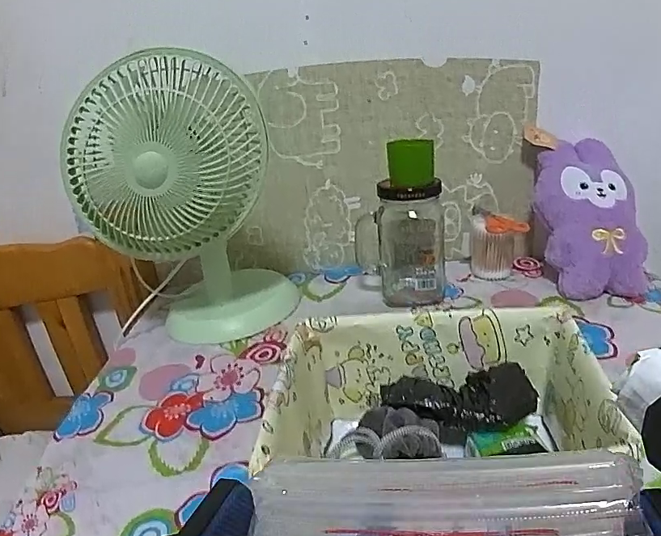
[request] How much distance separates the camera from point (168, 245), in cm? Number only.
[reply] 48.6
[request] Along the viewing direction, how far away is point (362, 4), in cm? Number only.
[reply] 57.6
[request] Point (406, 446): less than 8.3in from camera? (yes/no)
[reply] No
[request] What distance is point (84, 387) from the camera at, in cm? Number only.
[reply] 78.5
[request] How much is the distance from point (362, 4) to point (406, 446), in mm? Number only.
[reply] 538
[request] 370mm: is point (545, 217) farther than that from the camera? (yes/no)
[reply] Yes
